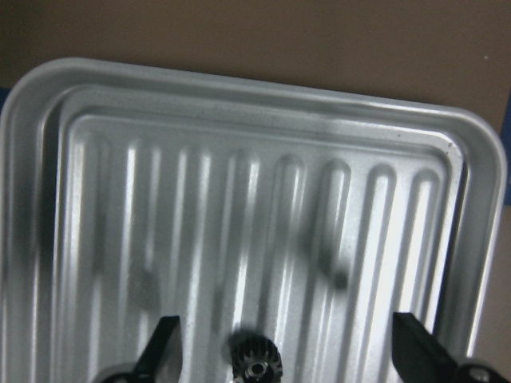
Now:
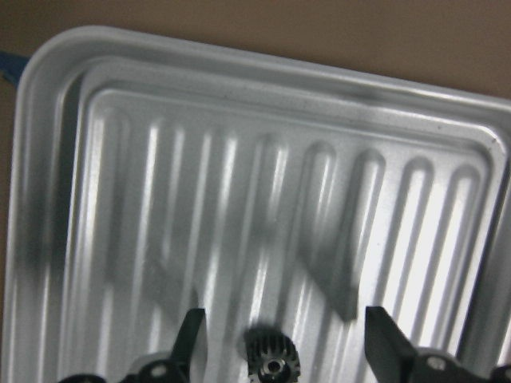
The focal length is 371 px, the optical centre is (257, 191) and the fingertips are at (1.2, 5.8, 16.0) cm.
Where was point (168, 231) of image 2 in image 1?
[150, 246]
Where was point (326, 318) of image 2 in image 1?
[305, 320]
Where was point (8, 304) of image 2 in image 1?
out of view
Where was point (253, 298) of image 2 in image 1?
[235, 305]
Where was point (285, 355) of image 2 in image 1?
[267, 357]
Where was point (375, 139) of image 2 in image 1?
[340, 149]
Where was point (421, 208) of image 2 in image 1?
[387, 211]
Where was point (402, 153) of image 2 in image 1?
[366, 161]
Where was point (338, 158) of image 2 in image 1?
[306, 168]
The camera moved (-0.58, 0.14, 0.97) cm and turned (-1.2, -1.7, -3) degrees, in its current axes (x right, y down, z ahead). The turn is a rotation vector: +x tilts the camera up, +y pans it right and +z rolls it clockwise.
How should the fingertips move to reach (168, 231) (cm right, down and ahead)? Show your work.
Same point in image 1: (150, 246)
Lens distortion: small
With the camera's turn undone = (150, 246) rotated by (1.2, 1.7, 3) degrees = (160, 232)
Shift in x = 160 - 168 = -8 px, too small to triangulate
Estimated depth ~ 15.0 cm
Right of the camera = (x - centre x) * depth / focal length = (168 - 257) * 15.0 / 371 = -3.6 cm
Down from the camera = (y - centre y) * depth / focal length = (231 - 191) * 15.0 / 371 = 1.6 cm
Offset = (right, down, depth) - fingertips = (-3.6, 1.6, 15.0) - (1.2, 5.8, 16.0) = (-4.8, -4.2, -1.0) cm
Would closing now pinch that exact spot? no
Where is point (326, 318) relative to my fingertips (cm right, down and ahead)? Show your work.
Same point in image 1: (305, 320)
Lens distortion: small
With the camera's turn undone = (305, 320) rotated by (1.2, 1.7, 3) degrees = (309, 314)
Shift in x = 309 - 326 = -17 px
Pixels from centre = 309 - 257 = 52 px
Depth = (focal length * move right - pixels from centre * move ahead) / shift = (371 * (-0.58) - 52 * 0.97) / (-17) = (-215.18 - 50.44) / (-17) = -265.62 / (-17) = 15.6 cm
Right of the camera = (x - centre x) * depth / focal length = (326 - 257) * 15.6 / 371 = 2.9 cm
Down from the camera = (y - centre y) * depth / focal length = (318 - 191) * 15.6 / 371 = 5.3 cm
Offset = (right, down, depth) - fingertips = (2.9, 5.3, 15.6) - (1.2, 5.8, 16.0) = (1.7, -0.5, -0.4) cm
Would closing now pinch that exact spot? yes
